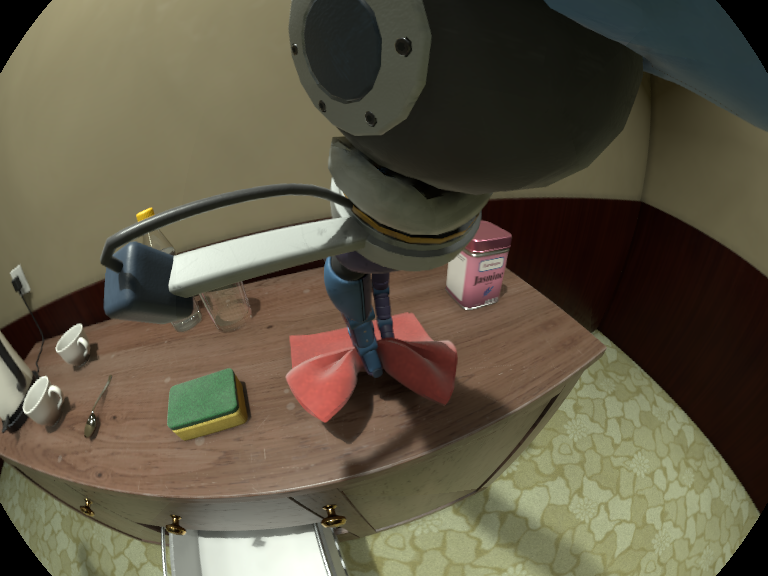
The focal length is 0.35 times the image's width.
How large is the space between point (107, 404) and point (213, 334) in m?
0.235

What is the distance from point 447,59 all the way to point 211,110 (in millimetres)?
523

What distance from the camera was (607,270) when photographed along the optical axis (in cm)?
104.2

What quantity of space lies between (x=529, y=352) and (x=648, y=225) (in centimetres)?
144.4

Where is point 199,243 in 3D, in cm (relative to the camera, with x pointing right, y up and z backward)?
(-37.1, 9.0, -43.9)

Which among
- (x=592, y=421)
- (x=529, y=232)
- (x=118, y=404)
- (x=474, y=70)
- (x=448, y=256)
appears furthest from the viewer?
(x=592, y=421)

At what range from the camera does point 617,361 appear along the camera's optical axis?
112.9 centimetres

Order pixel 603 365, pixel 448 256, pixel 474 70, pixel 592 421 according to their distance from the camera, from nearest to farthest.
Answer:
1. pixel 474 70
2. pixel 448 256
3. pixel 592 421
4. pixel 603 365

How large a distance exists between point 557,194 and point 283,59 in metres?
0.824

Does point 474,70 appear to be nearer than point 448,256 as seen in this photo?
Yes

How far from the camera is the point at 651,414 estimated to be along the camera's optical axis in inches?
30.39

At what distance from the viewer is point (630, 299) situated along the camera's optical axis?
1103 mm

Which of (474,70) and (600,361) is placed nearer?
(474,70)

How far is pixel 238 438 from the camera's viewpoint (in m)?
0.223

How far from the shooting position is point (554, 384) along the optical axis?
0.262 m

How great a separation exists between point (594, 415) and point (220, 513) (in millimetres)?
1451

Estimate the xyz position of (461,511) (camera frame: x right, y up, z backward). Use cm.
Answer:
(27.6, -79.6, -67.9)

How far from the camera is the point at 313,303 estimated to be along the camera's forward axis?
0.433 meters

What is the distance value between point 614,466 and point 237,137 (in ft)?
5.471

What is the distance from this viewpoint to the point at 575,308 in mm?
1069

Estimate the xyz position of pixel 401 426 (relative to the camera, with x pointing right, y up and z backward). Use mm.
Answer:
(18, -140, -242)

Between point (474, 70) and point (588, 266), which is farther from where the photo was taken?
point (588, 266)

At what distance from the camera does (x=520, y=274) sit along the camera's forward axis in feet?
2.547
